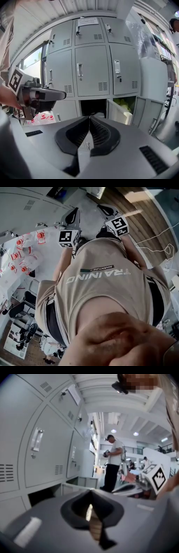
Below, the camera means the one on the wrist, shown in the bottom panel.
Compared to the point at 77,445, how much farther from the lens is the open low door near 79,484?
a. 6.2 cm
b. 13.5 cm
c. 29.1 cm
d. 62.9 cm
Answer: b
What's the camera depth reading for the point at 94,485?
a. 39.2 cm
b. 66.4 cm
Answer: b
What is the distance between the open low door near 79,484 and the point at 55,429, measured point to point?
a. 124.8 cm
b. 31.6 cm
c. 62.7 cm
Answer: c
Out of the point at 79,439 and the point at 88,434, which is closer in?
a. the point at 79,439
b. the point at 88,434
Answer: a
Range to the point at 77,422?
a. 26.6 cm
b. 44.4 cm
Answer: b
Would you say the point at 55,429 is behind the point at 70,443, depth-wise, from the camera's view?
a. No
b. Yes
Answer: a
